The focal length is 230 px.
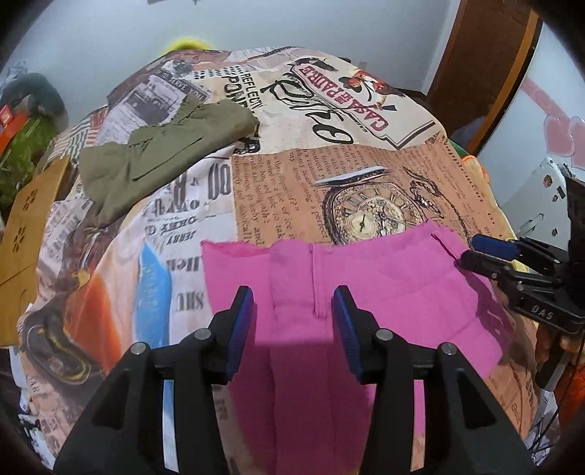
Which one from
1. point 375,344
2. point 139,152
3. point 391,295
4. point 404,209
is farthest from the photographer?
point 139,152

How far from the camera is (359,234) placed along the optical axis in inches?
9.06

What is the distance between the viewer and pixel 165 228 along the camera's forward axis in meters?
0.221

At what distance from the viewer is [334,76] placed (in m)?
0.411

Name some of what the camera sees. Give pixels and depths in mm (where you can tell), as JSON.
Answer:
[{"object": "pink pants", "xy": [329, 288]}, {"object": "bed", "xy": [311, 175], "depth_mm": 291}]

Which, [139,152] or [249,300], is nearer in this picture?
[249,300]

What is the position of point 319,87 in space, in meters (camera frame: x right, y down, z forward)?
(0.057, -0.330, 0.419)

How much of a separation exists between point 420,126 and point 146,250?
0.491 metres

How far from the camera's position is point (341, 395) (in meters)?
0.101

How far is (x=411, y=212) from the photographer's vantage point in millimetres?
251

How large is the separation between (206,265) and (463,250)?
0.778ft

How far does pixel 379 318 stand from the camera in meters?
0.145

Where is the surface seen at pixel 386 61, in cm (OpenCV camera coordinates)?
(78.4, -147.1, 134.6)

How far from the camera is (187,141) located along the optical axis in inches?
10.80

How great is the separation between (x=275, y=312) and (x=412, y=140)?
383mm

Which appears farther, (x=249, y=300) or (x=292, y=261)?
(x=292, y=261)

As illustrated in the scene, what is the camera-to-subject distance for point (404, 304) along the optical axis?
15.6 centimetres

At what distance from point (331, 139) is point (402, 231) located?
174 millimetres
